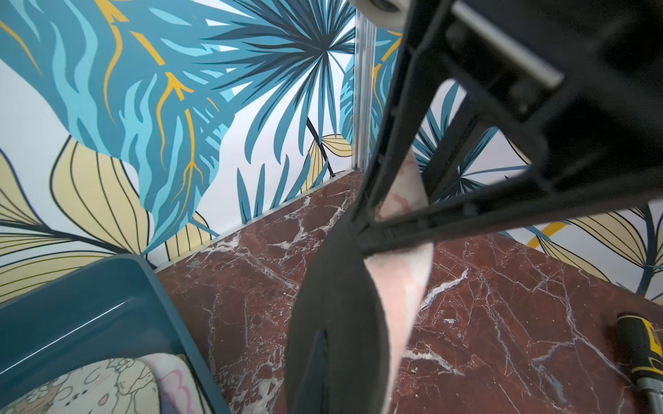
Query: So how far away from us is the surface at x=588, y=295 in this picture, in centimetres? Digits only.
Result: 33.0
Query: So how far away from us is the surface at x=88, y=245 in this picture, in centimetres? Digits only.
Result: 33.2
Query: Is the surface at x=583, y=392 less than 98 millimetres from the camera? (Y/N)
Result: N.
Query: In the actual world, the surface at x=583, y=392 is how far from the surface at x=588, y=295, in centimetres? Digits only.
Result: 14.8
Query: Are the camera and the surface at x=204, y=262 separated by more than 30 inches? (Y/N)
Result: N.
